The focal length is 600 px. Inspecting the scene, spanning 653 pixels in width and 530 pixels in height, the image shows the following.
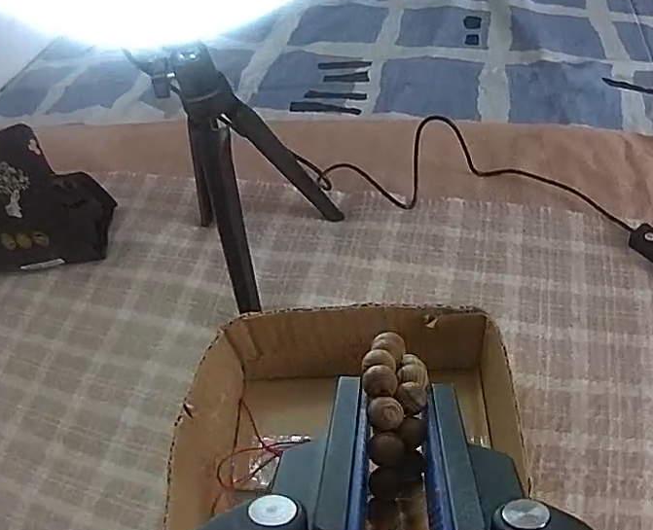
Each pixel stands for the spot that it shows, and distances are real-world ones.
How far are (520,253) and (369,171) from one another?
0.156 metres

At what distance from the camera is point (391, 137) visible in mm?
544

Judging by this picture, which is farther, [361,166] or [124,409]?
[361,166]

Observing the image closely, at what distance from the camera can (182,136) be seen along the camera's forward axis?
0.598 meters

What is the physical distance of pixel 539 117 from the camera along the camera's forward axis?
1.832ft

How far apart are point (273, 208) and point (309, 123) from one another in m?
0.119

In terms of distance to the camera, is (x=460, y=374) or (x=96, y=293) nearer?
(x=460, y=374)

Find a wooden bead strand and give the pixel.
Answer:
(392, 440)

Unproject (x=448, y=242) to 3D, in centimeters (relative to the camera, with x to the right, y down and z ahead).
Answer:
(9.2, -1.7, 44.9)

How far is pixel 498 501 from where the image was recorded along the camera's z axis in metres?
0.085

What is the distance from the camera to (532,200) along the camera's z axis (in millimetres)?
467

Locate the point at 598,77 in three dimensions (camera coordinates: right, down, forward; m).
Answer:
(0.302, -0.211, 0.598)

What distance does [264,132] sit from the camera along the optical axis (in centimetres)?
39.7

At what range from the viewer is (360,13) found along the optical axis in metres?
0.776

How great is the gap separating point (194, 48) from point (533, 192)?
29.7cm

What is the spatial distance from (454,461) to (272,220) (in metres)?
0.415

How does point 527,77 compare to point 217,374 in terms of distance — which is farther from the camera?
point 527,77

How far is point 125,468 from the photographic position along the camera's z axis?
365 mm
